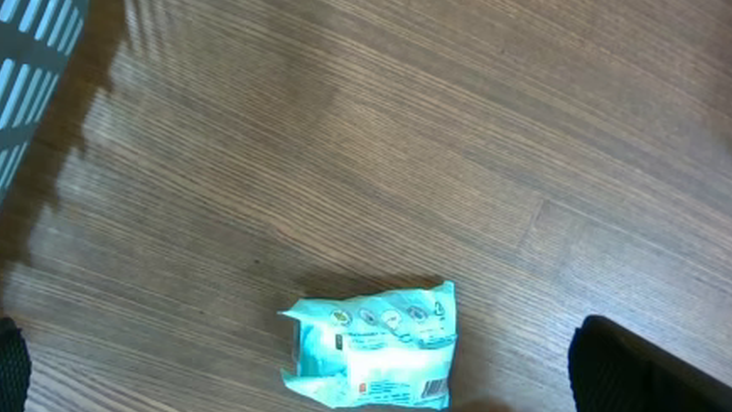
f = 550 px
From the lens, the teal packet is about 31.4 centimeters away.
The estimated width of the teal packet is 6.2 centimeters.
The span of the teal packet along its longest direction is 9.7 centimeters.
